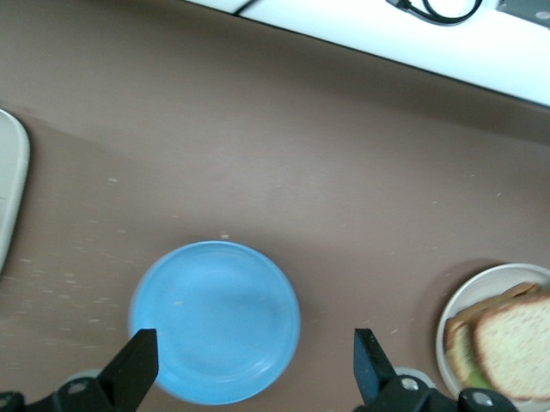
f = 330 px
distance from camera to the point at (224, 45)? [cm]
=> That's 41.5 centimetres.
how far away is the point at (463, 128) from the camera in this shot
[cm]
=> 43.1 centimetres.
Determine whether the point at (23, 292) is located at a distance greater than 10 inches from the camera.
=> Yes.
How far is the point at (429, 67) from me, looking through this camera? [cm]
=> The camera is 42.5 centimetres from the point at (429, 67).
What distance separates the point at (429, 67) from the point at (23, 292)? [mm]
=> Looks like 585 millimetres.
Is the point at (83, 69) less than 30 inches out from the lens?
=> Yes.
